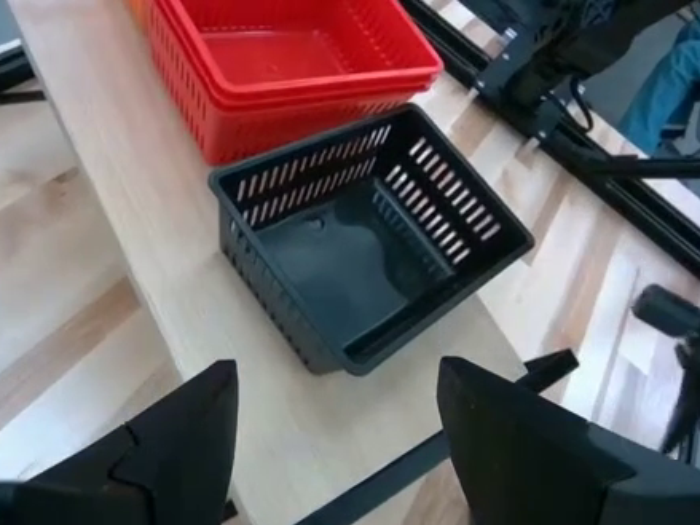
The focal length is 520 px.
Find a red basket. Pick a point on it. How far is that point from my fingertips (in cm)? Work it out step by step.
Where the fingertips would meet: pixel (338, 383), depth ≈ 11.0 cm
Red basket: pixel (283, 96), depth ≈ 25.4 cm
Forward = object depth - fingertip depth = 25.4 - 11.0 = 14.4 cm
Right of the fingertips ≈ -1.4 cm
Down from the fingertips ≈ -11.6 cm
Distance = sqrt(forward^2 + right^2 + down^2) = sqrt(14.4^2 + (-1.4)^2 + (-11.6)^2) = 18.5 cm
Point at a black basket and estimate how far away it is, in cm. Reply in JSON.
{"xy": [372, 232], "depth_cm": 32.4}
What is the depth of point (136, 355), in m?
0.39
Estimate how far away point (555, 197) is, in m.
0.68
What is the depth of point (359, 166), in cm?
31.9
